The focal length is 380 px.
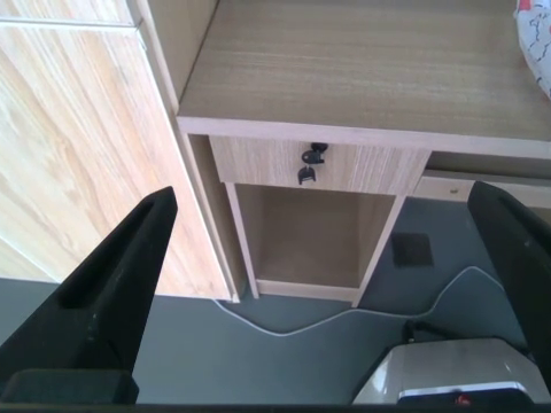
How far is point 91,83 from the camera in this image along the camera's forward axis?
429 mm

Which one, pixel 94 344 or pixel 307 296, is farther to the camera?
pixel 307 296

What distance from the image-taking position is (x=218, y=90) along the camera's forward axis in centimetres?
48.2

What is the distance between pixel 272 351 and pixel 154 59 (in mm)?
802

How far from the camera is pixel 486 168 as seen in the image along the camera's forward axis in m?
0.535

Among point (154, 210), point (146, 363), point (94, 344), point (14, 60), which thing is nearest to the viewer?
point (94, 344)

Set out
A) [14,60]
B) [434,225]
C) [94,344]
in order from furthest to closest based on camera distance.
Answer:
[434,225]
[14,60]
[94,344]

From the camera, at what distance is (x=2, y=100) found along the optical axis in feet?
1.529

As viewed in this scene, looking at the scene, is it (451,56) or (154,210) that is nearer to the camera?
(154,210)

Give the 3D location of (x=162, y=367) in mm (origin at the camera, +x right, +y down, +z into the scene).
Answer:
(-289, 415, 975)

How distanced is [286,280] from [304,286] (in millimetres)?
49

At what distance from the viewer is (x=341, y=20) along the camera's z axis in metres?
0.569

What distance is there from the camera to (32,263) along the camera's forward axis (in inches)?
35.48

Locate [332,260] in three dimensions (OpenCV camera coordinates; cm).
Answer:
(14.9, 14.3, 98.6)

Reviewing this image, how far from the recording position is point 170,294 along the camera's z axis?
3.204 ft

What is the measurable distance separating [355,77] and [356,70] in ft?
0.051

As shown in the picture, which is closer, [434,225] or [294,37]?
[294,37]

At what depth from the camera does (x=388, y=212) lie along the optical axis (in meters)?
0.646

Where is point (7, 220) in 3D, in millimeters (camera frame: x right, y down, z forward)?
(-510, 28, 734)

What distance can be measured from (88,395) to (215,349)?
3.287 feet

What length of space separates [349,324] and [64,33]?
0.904m

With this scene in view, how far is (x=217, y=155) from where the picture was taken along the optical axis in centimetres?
53.0

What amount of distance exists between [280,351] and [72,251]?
55.6 cm
